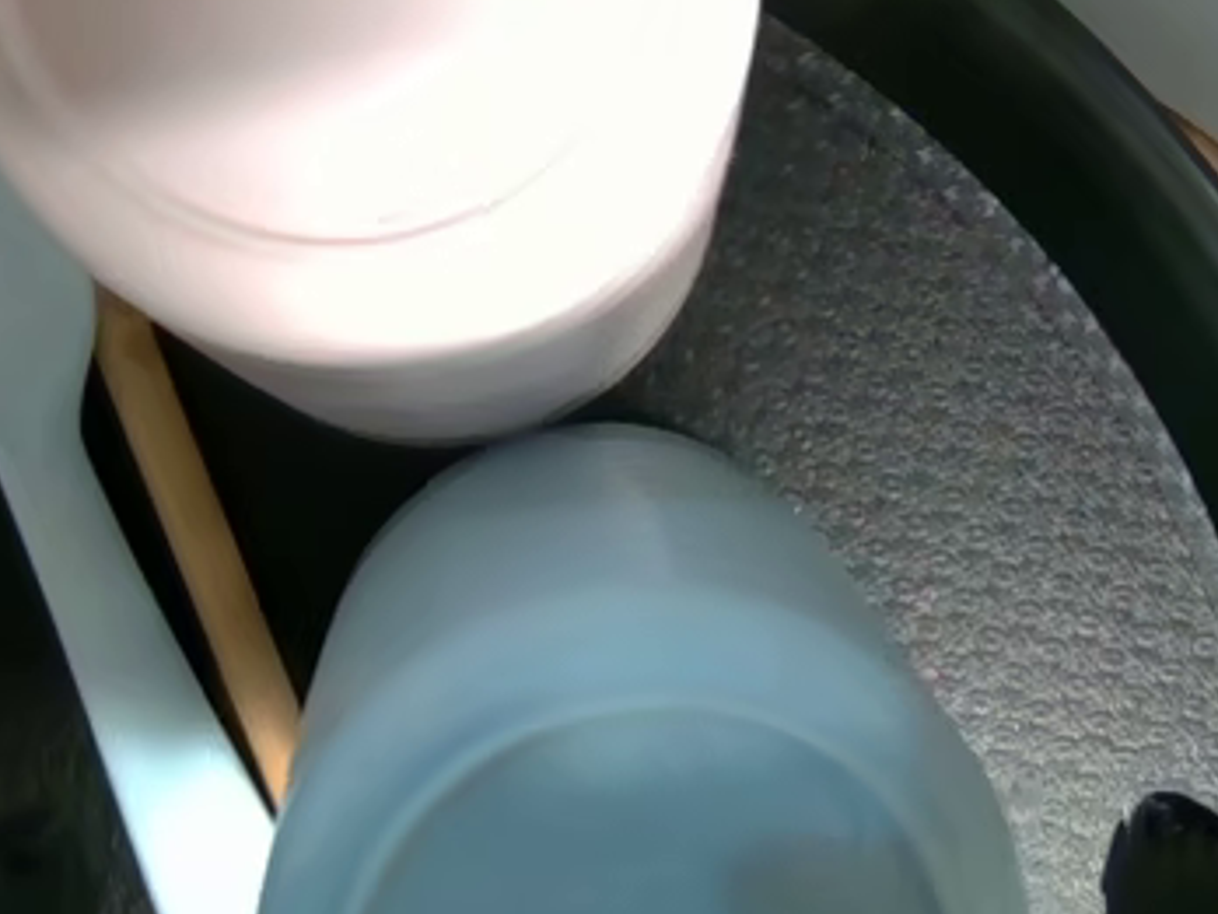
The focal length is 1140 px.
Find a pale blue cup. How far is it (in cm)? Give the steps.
Position in the image: (645, 873)
Edge pixels: (299, 756), (974, 756)
Span in pixels = 974 − 299 = 675 px
True span ≈ 5.0 cm
Depth = focal length × true span / span in pixels = 1140 × 5.0 / 675 = 8.4 cm
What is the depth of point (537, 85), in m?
0.076
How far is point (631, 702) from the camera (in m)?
0.077
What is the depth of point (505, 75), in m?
0.075
